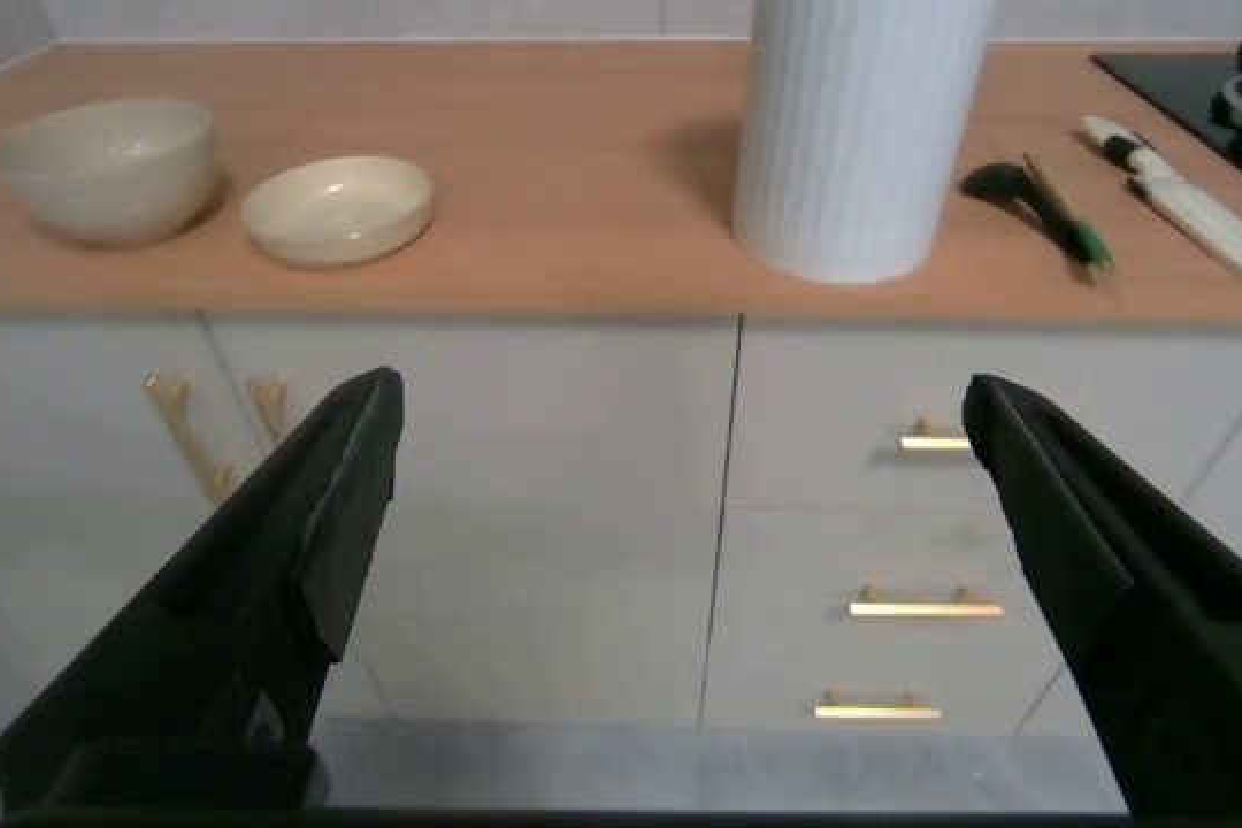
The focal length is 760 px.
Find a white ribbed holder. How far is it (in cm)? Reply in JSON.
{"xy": [861, 127], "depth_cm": 41.4}
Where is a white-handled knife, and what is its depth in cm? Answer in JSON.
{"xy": [1185, 196], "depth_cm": 55.7}
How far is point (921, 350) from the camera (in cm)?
52.0
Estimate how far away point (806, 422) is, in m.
0.569
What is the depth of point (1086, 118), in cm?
65.5
